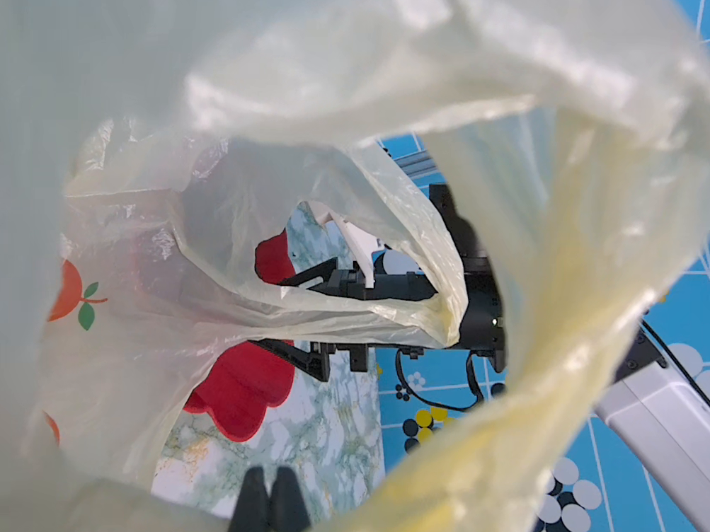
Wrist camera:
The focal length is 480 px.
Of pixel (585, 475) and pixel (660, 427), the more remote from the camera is pixel (585, 475).
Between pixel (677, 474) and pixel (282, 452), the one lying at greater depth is pixel (282, 452).
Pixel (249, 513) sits 7.3cm from the camera.
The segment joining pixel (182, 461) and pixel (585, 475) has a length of 64.0cm.
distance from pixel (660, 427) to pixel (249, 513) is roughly 37.3cm
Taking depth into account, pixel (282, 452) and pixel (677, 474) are 35.2cm apart.
